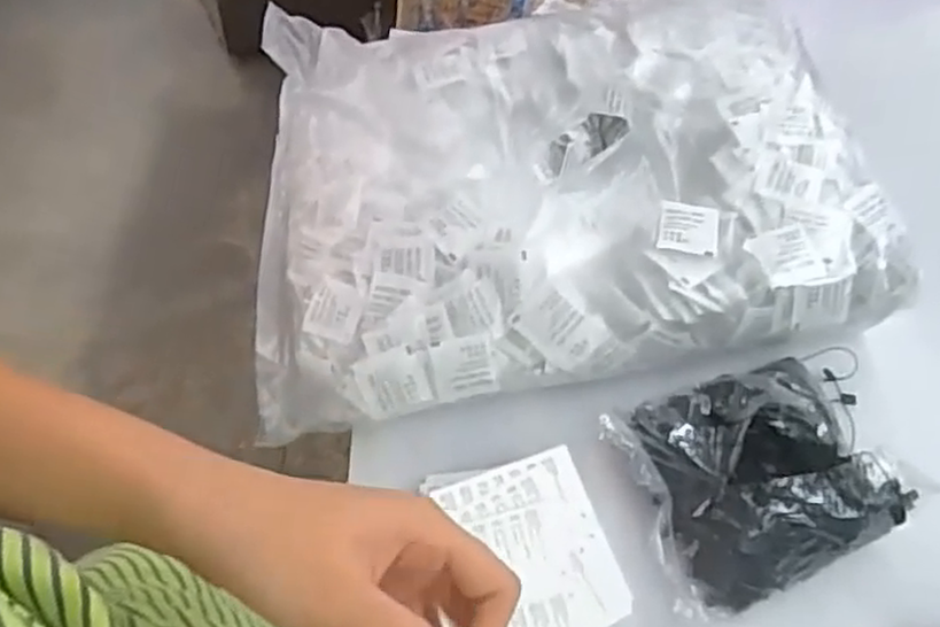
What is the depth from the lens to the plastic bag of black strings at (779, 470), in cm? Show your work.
Opposite edges: (676, 599), (917, 492)
True size parallel to the image plane ≈ 16.9 cm
Size in pixels = √((917 − 676)² + (599 − 492)²) = 264 px
Focal length ≈ 830 px
Distance from the camera = focal length × true size ÷ size in pixels = 830 × 16.9 ÷ 264 = 53.1 cm
